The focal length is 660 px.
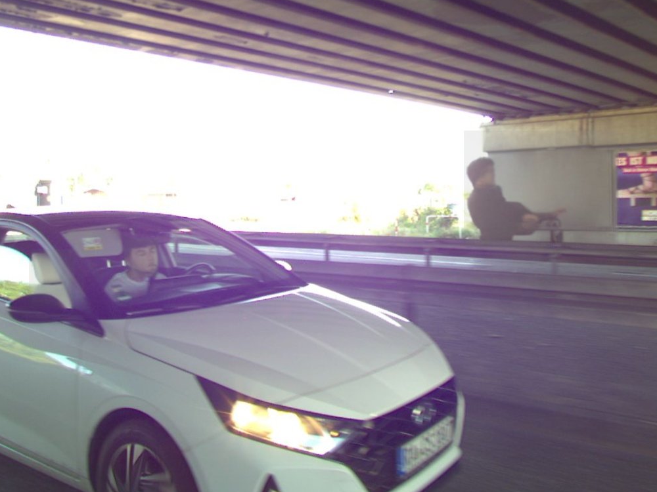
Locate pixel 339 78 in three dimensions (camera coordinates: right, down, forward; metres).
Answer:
(0.27, -4.59, 18.39)

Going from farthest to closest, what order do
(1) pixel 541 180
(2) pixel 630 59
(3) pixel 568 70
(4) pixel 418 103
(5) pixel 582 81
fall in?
(1) pixel 541 180 > (4) pixel 418 103 > (5) pixel 582 81 > (3) pixel 568 70 > (2) pixel 630 59

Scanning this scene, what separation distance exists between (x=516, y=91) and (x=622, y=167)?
5.17m

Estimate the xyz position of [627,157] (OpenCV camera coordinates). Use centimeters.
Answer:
(1002, -297, 2368)

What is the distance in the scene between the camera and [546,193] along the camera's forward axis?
2515cm

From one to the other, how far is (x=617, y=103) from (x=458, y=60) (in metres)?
10.1

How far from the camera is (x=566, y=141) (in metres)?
24.7

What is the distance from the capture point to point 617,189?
23887mm

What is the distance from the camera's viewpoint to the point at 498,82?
20.1 meters

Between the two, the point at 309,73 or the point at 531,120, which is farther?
the point at 531,120

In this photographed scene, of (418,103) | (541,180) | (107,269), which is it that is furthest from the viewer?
(541,180)

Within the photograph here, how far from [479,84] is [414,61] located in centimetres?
379

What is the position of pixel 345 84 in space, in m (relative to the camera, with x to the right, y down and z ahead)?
(0.46, -4.66, 19.41)

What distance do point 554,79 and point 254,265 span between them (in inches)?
759

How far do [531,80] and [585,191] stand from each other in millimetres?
6279

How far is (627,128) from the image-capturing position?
77.7 ft

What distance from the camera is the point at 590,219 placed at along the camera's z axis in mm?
24436

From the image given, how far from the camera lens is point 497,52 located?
52.7ft

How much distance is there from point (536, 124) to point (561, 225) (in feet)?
12.2

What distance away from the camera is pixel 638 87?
23463 mm

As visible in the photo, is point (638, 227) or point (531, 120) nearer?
point (638, 227)

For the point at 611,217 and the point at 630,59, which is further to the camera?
the point at 611,217

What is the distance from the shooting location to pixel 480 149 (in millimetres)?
26526
